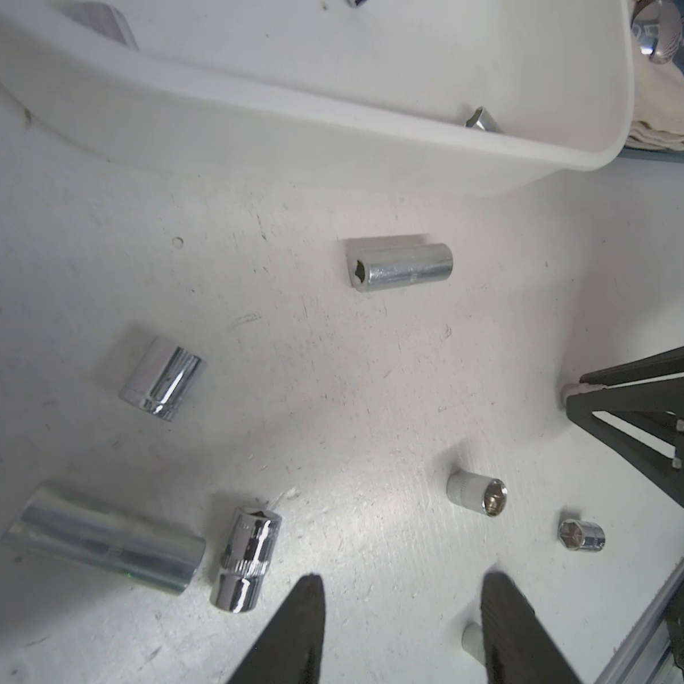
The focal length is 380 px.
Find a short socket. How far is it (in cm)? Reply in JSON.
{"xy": [251, 542], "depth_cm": 12.8}
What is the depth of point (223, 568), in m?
0.127
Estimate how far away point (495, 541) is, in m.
0.210
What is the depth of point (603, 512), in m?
0.268
